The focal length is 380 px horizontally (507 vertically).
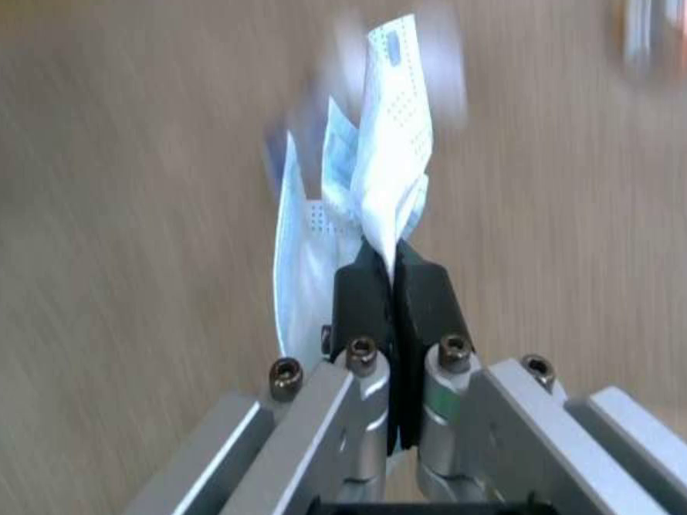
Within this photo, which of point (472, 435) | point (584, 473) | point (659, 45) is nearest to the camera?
point (584, 473)

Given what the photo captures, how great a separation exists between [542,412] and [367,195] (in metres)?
0.07

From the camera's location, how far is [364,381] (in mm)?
90

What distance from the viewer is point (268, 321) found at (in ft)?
1.03

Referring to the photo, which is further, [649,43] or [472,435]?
[649,43]

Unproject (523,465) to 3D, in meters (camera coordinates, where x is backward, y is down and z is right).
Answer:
(-0.070, 0.030, 0.034)

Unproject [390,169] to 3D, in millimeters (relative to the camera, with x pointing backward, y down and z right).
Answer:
(-130, -23, 16)

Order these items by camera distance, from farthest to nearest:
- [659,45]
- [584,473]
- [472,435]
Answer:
[659,45] → [472,435] → [584,473]

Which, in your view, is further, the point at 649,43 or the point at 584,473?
the point at 649,43

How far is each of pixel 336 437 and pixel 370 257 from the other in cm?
5.9

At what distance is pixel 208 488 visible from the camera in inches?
2.57

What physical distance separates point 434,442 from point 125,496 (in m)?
0.27

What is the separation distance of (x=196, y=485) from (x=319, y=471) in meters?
0.02

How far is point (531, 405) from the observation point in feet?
0.23

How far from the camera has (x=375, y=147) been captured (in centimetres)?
13.1

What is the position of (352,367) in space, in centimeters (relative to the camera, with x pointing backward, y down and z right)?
(-9.2, 2.0, 0.2)

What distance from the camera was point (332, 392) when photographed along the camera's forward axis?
7.9 cm

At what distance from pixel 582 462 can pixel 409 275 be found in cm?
6.3

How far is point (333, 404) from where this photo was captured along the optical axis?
0.08 metres

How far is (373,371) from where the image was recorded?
92 millimetres

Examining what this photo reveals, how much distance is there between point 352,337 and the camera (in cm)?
10.0
